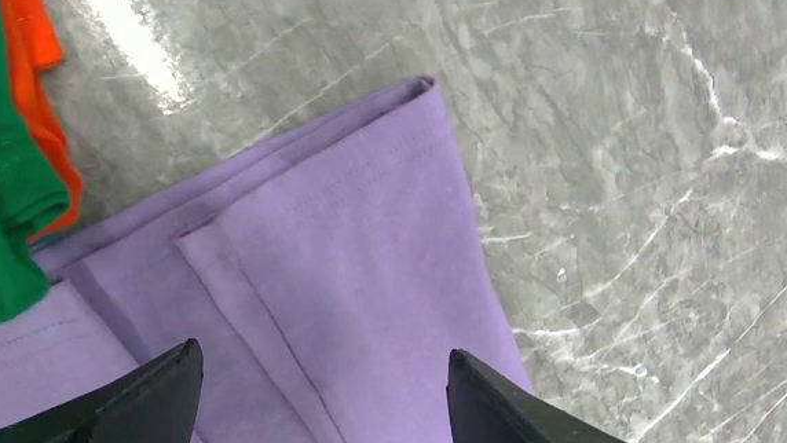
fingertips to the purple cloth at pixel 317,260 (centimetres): 6.6
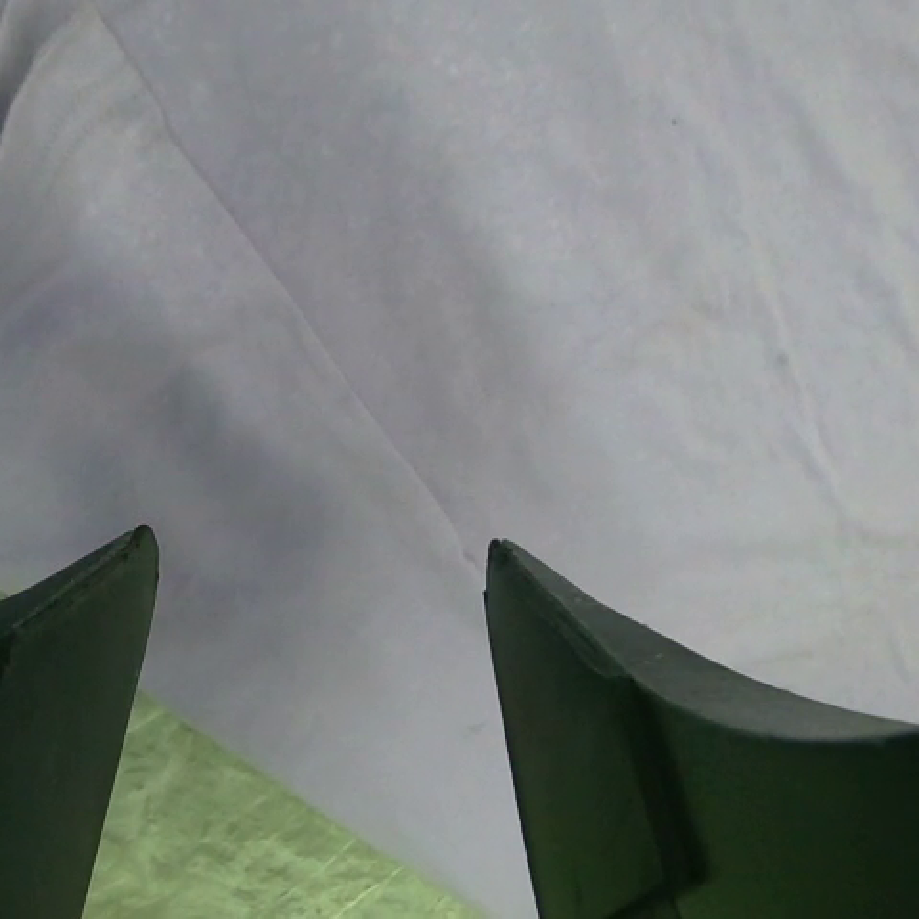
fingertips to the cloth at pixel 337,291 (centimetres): 9.4
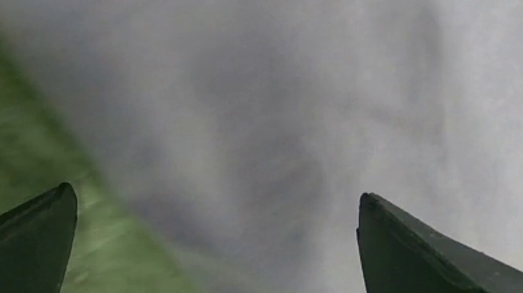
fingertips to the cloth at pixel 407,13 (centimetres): 9.0
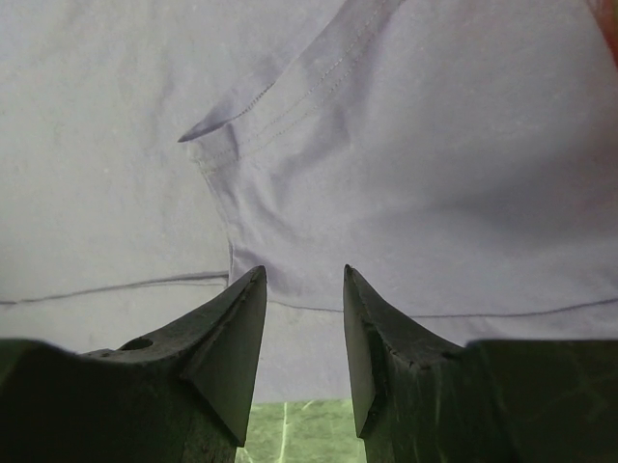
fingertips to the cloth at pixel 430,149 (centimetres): 8.7
